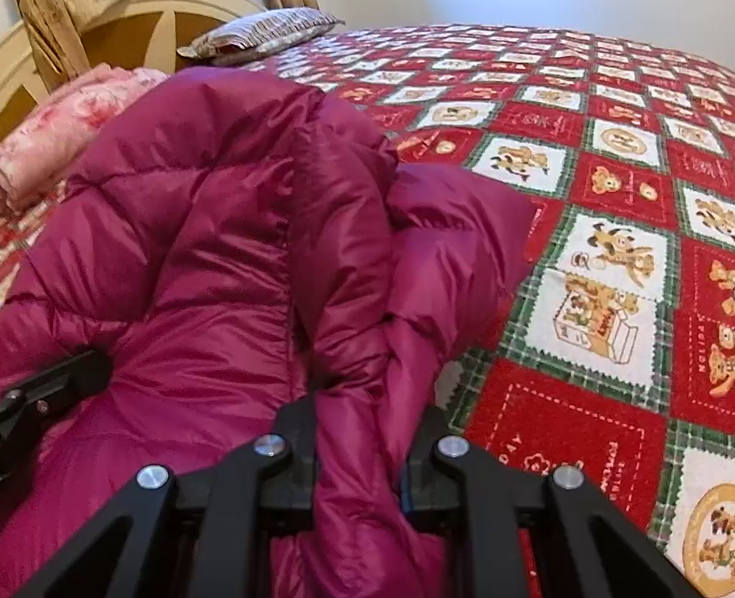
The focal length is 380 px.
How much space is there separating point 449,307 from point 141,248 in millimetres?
123

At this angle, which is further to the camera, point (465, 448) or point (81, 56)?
point (81, 56)

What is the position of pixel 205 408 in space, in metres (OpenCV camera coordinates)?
(-0.054, 0.038, 0.117)

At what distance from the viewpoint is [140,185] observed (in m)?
0.135

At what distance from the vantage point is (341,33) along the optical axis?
1.285 metres

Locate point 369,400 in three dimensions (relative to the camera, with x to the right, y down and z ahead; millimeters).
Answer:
(1, 25, 91)

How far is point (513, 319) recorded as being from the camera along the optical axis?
181 millimetres

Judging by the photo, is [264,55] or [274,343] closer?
[274,343]

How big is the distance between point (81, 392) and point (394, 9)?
7.863 ft

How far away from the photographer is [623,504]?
108 millimetres

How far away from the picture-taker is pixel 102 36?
0.829 metres

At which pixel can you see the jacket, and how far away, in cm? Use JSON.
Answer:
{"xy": [217, 227], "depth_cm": 13.4}

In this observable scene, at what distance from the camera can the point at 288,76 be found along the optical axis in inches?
28.51

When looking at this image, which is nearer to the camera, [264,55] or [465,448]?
[465,448]

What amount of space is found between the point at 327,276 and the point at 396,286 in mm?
20

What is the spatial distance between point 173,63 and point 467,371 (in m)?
1.573

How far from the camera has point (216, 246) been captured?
0.440 ft

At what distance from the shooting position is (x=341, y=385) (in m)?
0.095
